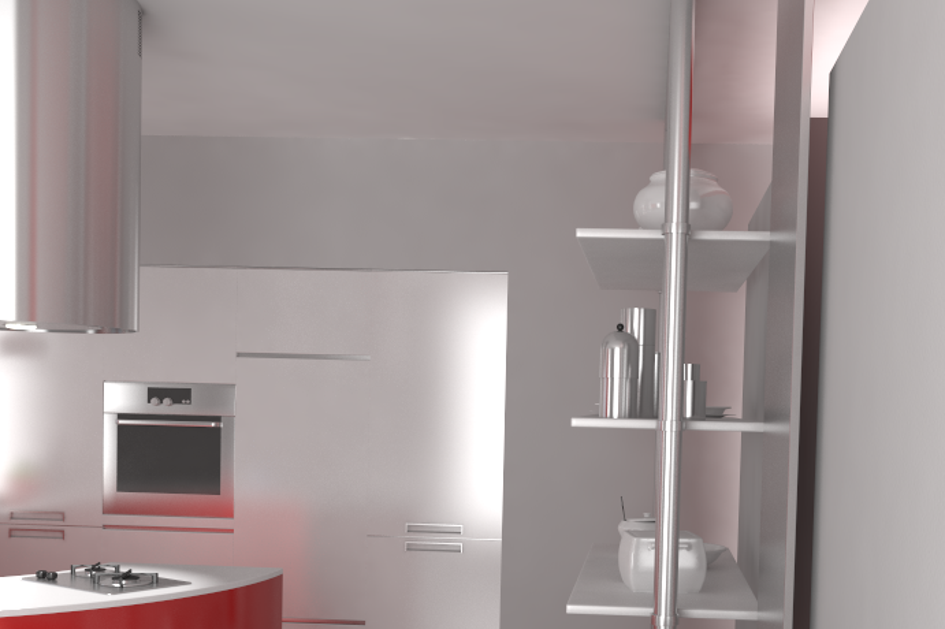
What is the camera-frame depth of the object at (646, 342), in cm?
369.0
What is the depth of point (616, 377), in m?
3.462
